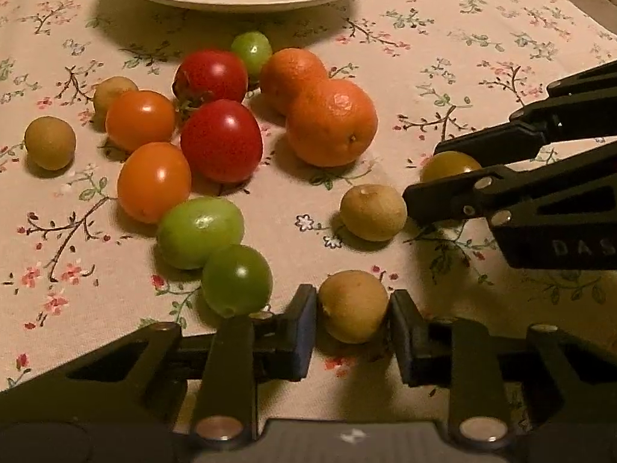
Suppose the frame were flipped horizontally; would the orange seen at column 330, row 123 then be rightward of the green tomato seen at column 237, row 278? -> No
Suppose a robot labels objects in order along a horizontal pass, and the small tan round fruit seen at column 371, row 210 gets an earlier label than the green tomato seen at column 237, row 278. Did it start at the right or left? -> Right
